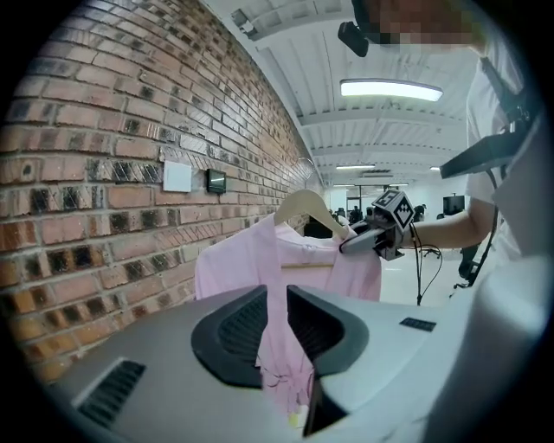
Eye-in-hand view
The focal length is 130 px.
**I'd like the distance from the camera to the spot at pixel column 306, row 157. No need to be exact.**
2.5 m from the camera.

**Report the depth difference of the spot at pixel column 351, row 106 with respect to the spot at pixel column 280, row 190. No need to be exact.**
About 0.5 m.

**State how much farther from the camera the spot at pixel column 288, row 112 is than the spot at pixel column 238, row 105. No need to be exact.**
0.8 m farther.

